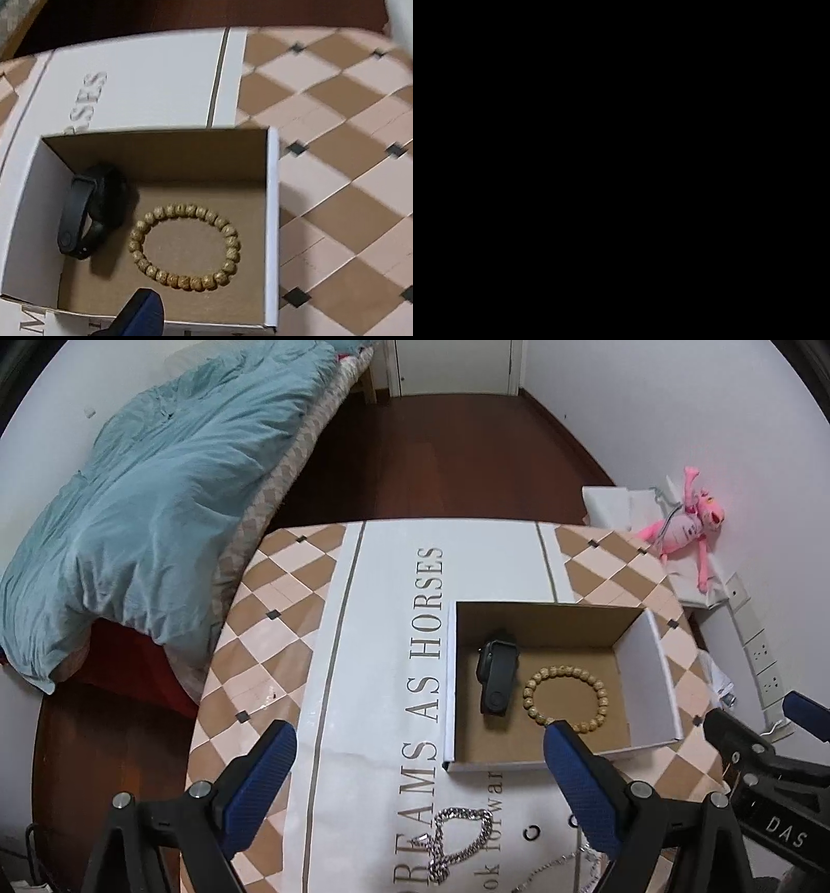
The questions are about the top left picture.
what is distance of the open cardboard box @ <272, 217> to the camera
Answer in meters. Format: JSON

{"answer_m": 0.190}

Find out if the spot at <71, 321> is farther than 0.2m from the camera
Format: JSON

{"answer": true}

Depth to the spot at <290, 257>, please. Answer in meters. Format: JSON

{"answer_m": 0.247}

In this picture, how far from the camera is the spot at <250, 87>, in meters? Format: JSON

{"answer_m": 0.332}

How far does the spot at <113, 312> lie from the point of view of this shot, in meters? Format: JSON

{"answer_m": 0.251}

Give the depth of the spot at <93, 143> relative to the camera. Answer in meters. Format: JSON

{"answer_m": 0.258}

Compute the norm of the vector from the spot at <71, 321> to the open cardboard box @ <272, 217>. Answer in meters. Format: JSON

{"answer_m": 0.185}

